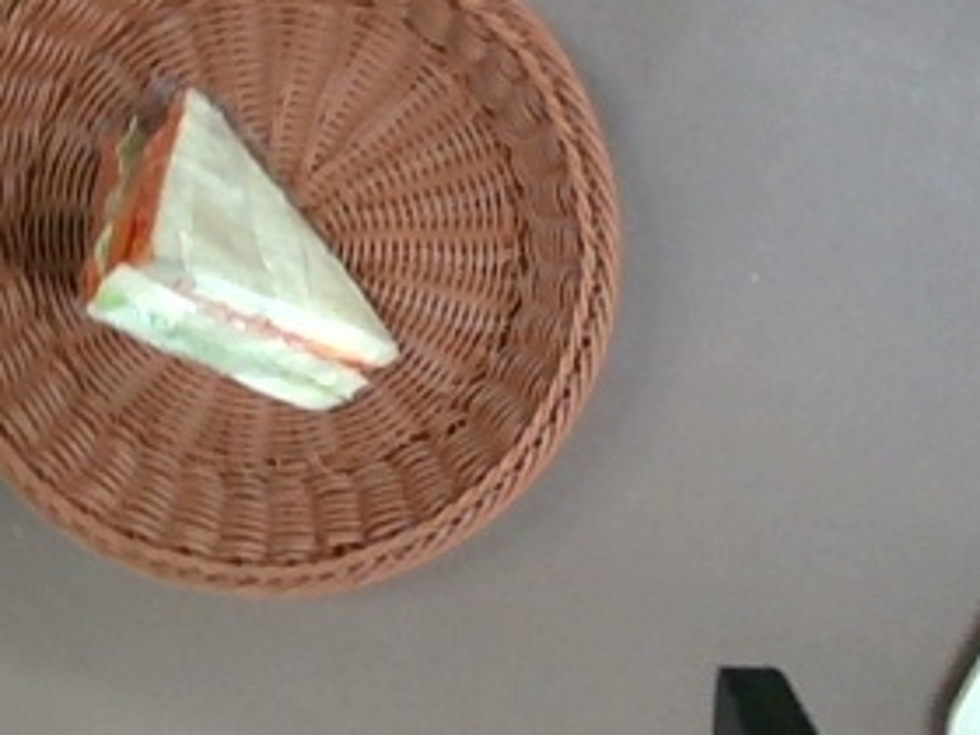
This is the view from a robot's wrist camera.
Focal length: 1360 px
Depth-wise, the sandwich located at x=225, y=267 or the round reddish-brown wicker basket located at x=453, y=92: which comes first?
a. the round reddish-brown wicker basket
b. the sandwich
b
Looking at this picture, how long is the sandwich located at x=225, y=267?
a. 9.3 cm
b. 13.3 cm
b
